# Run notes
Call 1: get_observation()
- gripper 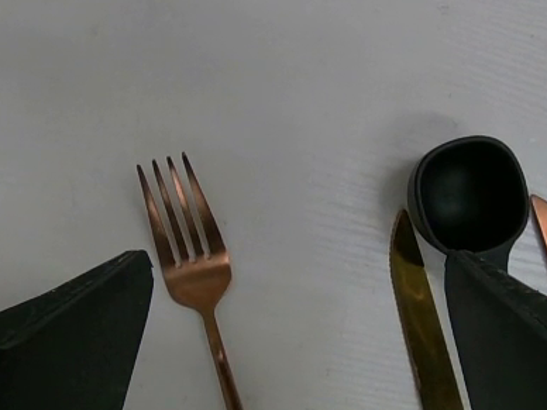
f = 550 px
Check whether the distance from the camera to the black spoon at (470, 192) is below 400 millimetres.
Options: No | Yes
Yes
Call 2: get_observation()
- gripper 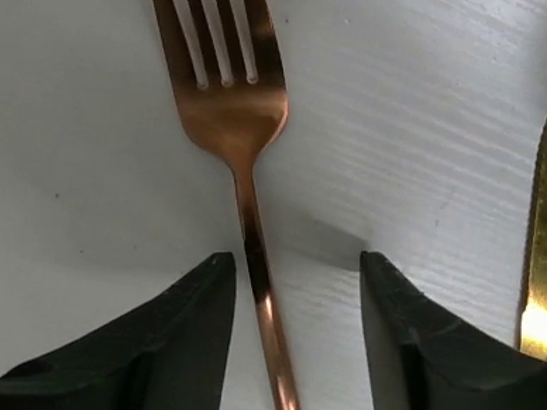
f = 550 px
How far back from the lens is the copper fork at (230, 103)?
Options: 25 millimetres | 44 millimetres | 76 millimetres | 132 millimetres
132 millimetres
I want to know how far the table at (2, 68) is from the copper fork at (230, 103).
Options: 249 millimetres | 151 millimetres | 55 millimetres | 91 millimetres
55 millimetres
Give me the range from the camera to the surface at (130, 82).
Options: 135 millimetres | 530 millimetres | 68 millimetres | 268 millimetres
135 millimetres
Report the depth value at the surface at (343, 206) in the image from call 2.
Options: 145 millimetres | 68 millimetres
145 millimetres
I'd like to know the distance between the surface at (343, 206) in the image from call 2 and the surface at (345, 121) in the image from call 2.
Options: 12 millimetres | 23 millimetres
23 millimetres
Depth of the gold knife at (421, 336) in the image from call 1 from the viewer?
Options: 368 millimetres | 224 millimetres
224 millimetres
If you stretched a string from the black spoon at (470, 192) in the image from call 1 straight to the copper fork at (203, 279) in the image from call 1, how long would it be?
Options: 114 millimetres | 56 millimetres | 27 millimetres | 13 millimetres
114 millimetres
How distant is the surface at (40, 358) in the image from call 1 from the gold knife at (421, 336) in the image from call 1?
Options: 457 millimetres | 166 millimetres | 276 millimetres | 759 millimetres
166 millimetres
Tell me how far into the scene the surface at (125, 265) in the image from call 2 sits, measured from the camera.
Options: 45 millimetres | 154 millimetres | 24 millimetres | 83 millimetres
154 millimetres
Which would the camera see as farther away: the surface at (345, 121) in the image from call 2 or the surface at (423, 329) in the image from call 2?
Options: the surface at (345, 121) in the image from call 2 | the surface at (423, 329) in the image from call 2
the surface at (345, 121) in the image from call 2
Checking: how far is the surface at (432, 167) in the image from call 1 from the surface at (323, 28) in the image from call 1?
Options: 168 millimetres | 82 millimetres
82 millimetres
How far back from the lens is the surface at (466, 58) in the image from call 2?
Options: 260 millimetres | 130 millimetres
130 millimetres
